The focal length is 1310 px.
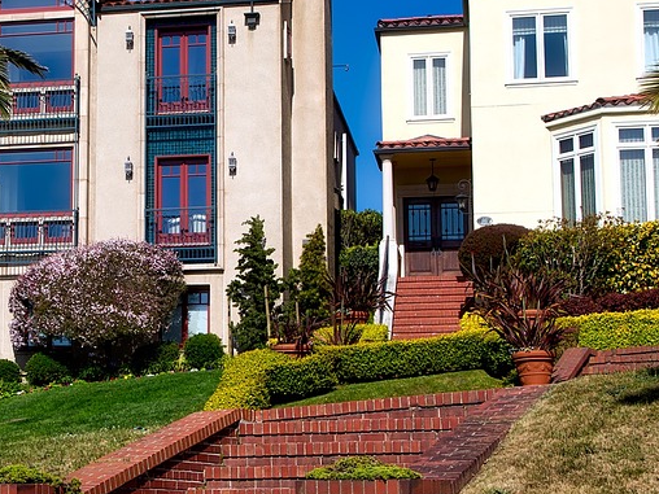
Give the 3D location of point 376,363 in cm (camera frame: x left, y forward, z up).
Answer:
(-64, 1840, -162)

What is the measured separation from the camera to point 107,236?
107ft

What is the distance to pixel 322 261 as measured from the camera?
102 ft

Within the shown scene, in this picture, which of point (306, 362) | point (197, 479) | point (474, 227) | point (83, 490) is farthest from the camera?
point (474, 227)

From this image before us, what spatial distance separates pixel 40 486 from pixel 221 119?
80.1ft

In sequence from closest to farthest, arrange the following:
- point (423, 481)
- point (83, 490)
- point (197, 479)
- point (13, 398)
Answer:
point (423, 481) → point (83, 490) → point (197, 479) → point (13, 398)

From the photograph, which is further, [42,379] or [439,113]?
[439,113]

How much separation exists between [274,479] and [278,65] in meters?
22.5

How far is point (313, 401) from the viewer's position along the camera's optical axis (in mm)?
17484

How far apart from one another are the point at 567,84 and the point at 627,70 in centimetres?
134

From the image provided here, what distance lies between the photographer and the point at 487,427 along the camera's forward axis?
39.3 ft

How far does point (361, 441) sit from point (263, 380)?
16.7 ft

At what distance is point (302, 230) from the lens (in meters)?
33.4

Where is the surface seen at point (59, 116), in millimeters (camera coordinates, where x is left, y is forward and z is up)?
(6975, 33239, 3391)

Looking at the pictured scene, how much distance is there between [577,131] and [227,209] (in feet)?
28.6

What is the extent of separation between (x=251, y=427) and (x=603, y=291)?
12127mm

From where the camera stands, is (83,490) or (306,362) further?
(306,362)

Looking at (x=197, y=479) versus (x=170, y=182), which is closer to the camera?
(x=197, y=479)

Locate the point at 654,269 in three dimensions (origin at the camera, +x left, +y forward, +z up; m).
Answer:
(-5.87, 24.76, -0.40)

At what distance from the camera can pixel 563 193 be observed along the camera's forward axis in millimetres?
29210

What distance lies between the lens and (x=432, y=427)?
12.7 meters

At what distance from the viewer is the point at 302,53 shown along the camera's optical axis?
34745mm

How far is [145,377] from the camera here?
2446 centimetres
